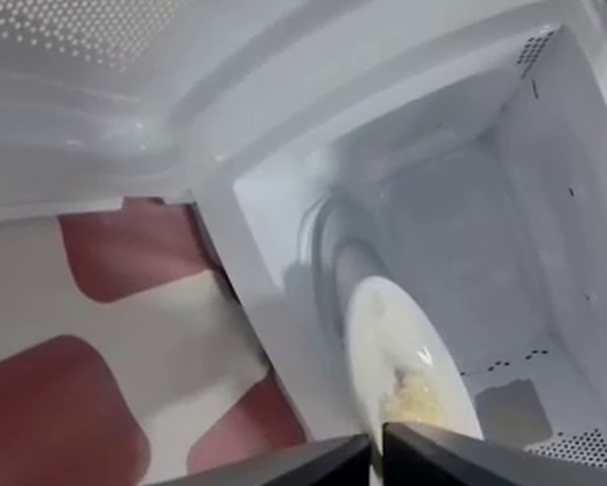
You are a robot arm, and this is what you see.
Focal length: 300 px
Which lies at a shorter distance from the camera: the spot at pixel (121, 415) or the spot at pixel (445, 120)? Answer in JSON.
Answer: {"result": "spot at pixel (121, 415)"}
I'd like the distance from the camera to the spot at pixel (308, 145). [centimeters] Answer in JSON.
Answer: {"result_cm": 14.8}
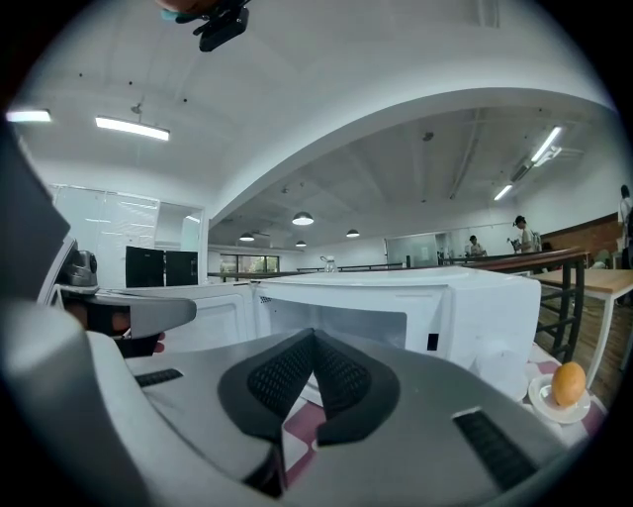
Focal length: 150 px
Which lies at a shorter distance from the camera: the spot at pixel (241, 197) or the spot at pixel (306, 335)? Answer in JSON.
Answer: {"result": "spot at pixel (306, 335)"}
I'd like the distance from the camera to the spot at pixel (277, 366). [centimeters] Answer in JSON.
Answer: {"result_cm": 6.9}
